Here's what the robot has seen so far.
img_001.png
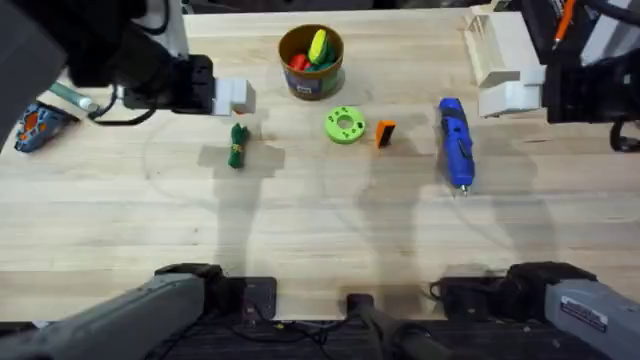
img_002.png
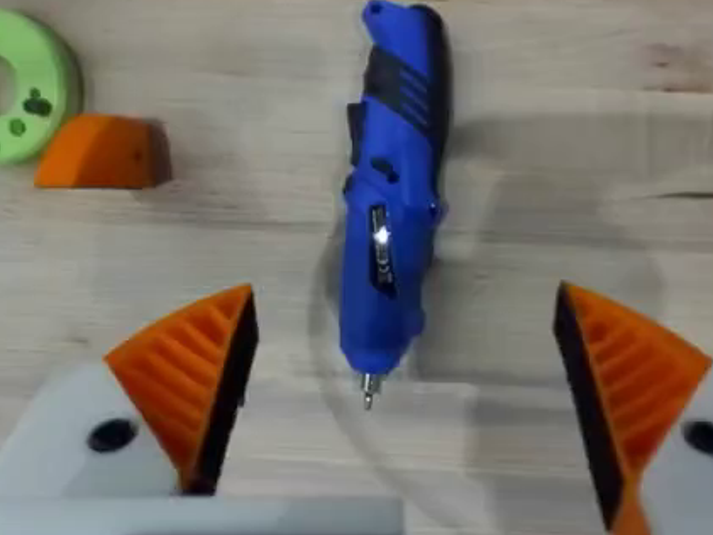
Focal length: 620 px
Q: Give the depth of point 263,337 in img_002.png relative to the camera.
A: 388 mm
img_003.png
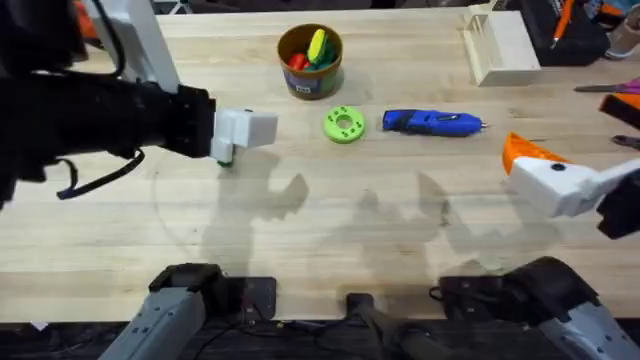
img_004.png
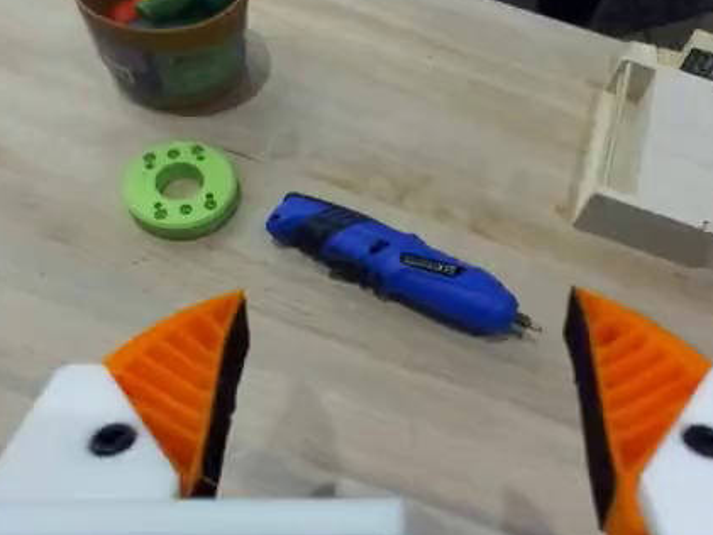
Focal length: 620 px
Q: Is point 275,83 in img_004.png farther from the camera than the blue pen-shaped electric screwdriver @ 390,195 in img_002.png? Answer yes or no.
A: Yes
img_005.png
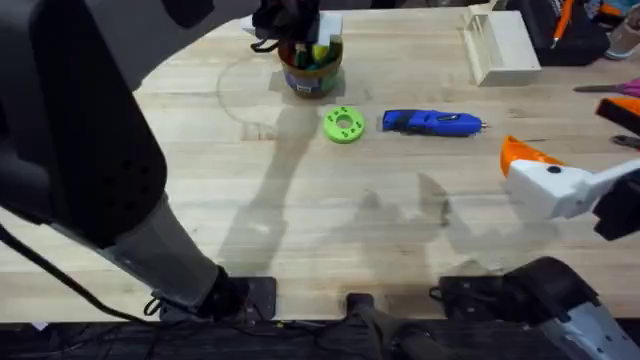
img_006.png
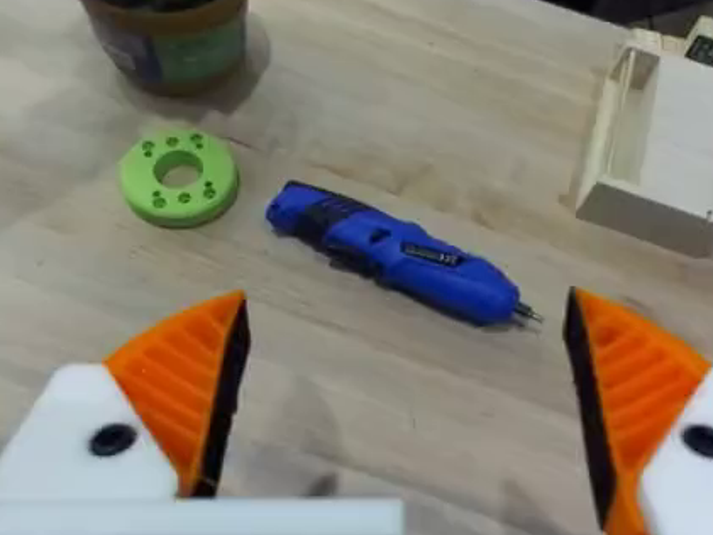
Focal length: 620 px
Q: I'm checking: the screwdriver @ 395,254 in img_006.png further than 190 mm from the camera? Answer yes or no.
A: Yes
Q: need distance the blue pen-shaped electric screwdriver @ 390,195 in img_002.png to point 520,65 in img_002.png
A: 112 mm
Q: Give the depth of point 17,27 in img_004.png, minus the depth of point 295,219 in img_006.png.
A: 128 mm
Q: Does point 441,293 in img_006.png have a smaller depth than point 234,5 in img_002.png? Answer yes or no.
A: No
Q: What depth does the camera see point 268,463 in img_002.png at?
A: 398 mm
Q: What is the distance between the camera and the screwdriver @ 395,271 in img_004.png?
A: 463 mm
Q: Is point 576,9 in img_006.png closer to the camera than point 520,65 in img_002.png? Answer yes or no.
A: No
